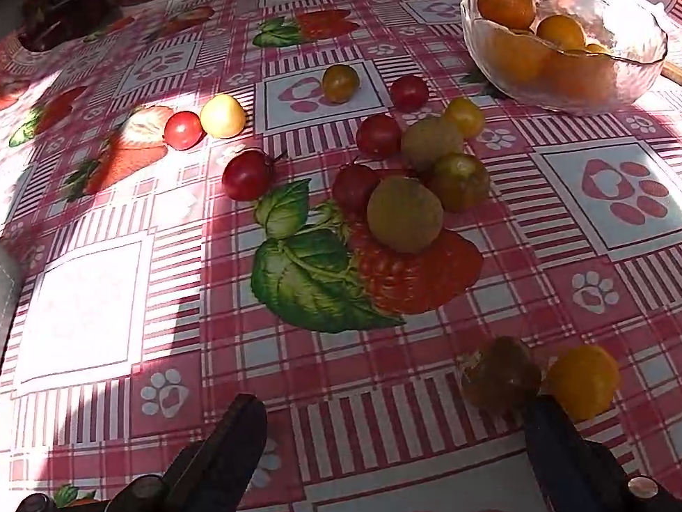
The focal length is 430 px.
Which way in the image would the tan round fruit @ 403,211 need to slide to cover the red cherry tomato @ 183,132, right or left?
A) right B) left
B) left
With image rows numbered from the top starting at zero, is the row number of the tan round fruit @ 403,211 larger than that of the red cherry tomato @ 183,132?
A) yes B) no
A) yes
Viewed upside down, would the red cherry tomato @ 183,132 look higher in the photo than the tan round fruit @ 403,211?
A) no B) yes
A) no
